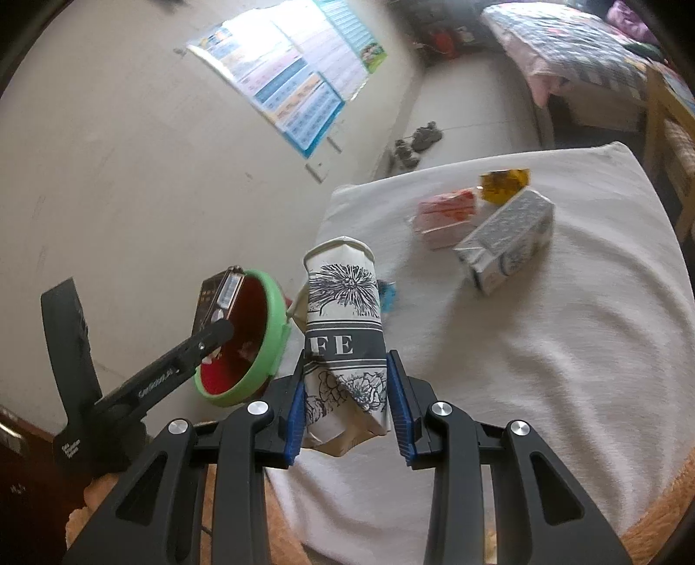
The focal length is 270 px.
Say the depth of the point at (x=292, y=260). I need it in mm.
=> 784
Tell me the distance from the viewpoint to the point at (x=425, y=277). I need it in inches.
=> 11.6
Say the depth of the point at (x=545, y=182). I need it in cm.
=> 24.6
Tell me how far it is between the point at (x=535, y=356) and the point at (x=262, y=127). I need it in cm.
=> 82.3
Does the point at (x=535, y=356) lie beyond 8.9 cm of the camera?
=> yes
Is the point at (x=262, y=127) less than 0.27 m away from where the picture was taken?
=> no
